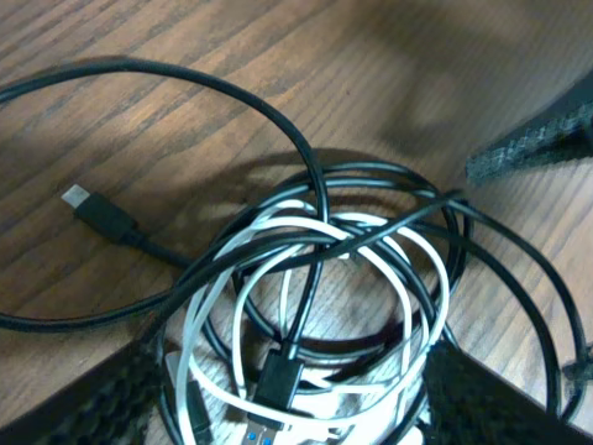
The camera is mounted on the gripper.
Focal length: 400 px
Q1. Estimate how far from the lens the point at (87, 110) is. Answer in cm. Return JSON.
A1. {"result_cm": 15.9}

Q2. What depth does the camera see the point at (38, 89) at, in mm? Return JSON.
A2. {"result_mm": 154}

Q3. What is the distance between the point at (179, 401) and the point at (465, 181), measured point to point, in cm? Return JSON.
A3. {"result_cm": 17.3}

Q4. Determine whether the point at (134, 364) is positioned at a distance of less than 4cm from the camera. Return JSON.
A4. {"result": false}

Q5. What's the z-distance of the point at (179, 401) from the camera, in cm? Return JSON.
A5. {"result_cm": 13.8}

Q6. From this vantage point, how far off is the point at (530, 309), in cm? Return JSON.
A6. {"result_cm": 21.3}

